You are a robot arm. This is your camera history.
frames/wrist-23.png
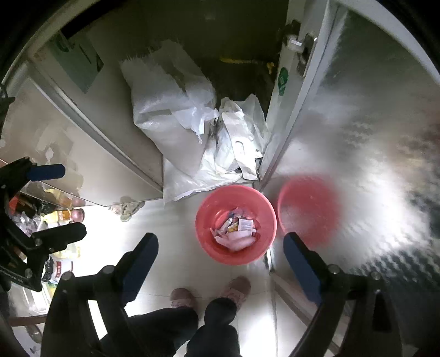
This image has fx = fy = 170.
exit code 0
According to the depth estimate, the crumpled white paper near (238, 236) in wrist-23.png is 59.4 cm from the camera.
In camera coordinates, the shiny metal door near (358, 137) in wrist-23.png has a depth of 10.6 cm.
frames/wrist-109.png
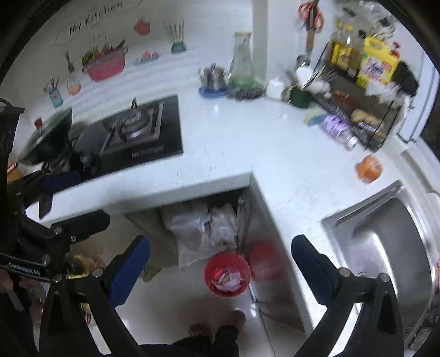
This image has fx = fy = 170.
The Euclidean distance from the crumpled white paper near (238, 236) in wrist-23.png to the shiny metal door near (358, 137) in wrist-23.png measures 54.0 cm.
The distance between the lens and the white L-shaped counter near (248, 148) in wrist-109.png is 37.6 cm.
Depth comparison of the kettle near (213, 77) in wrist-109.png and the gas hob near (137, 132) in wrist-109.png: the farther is the kettle.
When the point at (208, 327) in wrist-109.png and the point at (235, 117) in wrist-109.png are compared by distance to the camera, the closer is the point at (235, 117) in wrist-109.png.
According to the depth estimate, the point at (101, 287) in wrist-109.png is 5.1 cm from the camera.
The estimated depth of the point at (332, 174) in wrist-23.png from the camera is 16.2 cm.
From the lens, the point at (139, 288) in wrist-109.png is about 83.8 cm away.
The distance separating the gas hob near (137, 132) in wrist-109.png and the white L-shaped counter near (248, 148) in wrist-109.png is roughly 32.6 cm.
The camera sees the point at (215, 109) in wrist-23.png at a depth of 35.3 cm.
